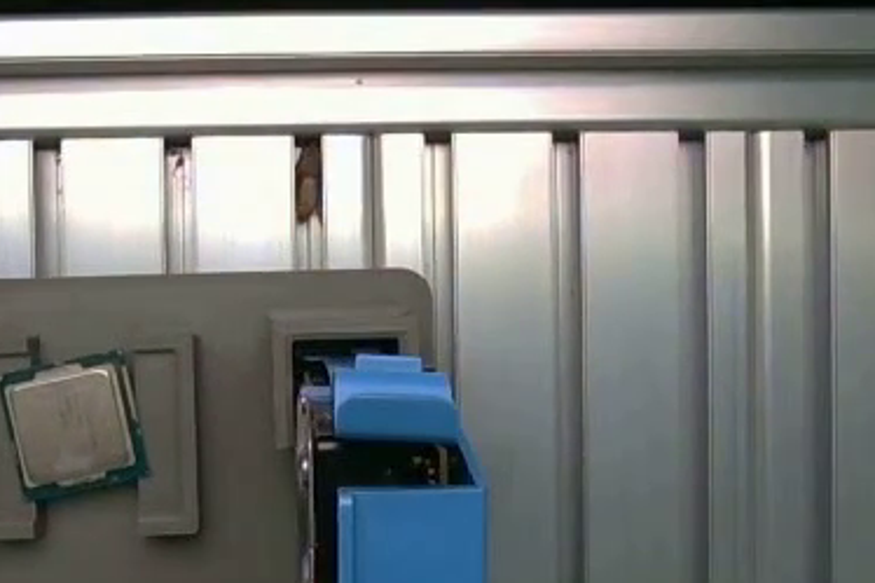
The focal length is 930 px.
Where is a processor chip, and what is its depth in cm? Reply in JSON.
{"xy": [69, 410], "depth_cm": 26.2}
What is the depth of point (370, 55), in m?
0.281
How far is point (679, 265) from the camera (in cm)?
28.8
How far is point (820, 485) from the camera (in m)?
0.290
